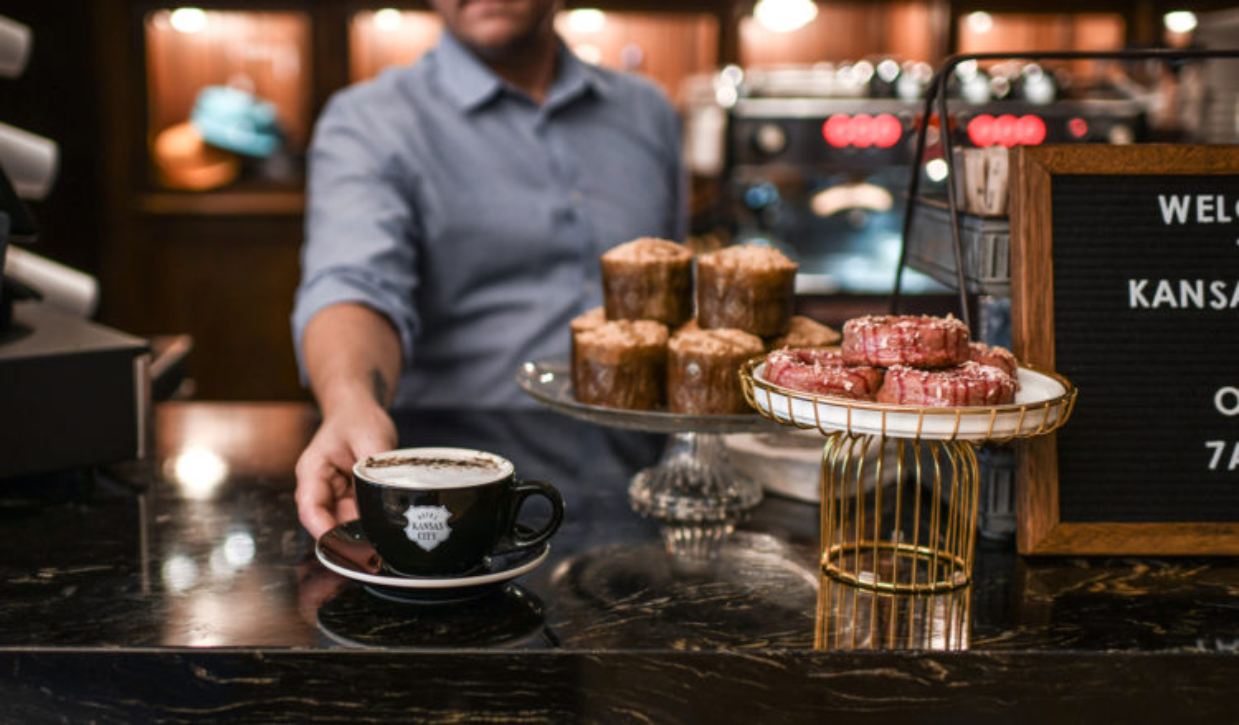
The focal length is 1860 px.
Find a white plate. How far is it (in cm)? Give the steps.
Location: (924, 421)
Edges: (759, 408), (1069, 412)
Size in pixels = √((1069 − 759)² + (412 − 408)²) = 310 px
Physical size ≈ 20.1 cm
Depth = focal length × physical size ÷ size in pixels = 1860 × 20.1 ÷ 310 = 120.6 cm
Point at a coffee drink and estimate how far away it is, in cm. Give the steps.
Location: (446, 509)
Edges: (357, 504), (562, 516)
Size in pixels = √((562 − 357)² + (516 − 504)²) = 205 px
Physical size ≈ 13.3 cm
Depth = focal length × physical size ÷ size in pixels = 1860 × 13.3 ÷ 205 = 120.7 cm
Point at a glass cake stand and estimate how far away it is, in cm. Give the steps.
Location: (683, 464)
Edges: (527, 362), (745, 514)
Size in pixels = √((745 − 527)² + (514 − 362)²) = 266 px
Physical size ≈ 20.9 cm
Depth = focal length × physical size ÷ size in pixels = 1860 × 20.9 ÷ 266 = 146.1 cm
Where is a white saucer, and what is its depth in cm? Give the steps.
Location: (418, 583)
Edges: (319, 560), (544, 560)
Size in pixels = 544 − 319 = 225 px
Physical size ≈ 14.9 cm
Depth = focal length × physical size ÷ size in pixels = 1860 × 14.9 ÷ 225 = 123.2 cm
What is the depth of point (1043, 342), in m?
1.36
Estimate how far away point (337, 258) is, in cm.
188.3
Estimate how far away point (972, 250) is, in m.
1.41
